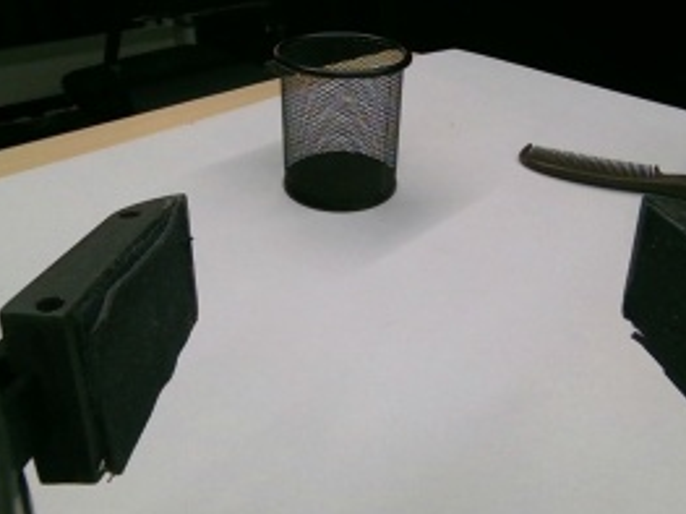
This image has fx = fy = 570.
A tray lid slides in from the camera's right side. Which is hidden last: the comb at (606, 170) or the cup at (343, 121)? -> The cup
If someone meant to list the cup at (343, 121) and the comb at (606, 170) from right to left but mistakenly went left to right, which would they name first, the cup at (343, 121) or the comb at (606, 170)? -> The cup
